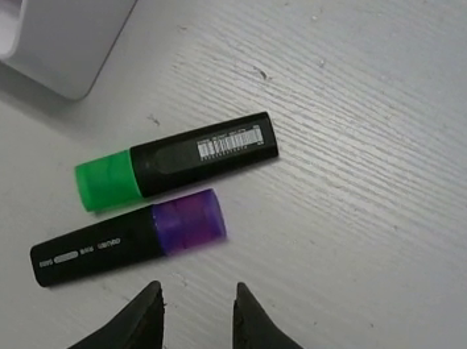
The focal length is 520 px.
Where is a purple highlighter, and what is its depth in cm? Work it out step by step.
Pixel: (161, 229)
Opposite edges: (33, 265), (220, 213)
Span in pixels = sqrt((220 - 33)**2 + (265 - 213)**2) = 194 px
Physical span ~ 10.4 cm
Depth = focal length * physical span / span in pixels = 520 * 10.4 / 194 = 27.9 cm
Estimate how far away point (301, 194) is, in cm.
26.1
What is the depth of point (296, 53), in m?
0.264
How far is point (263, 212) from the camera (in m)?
0.264
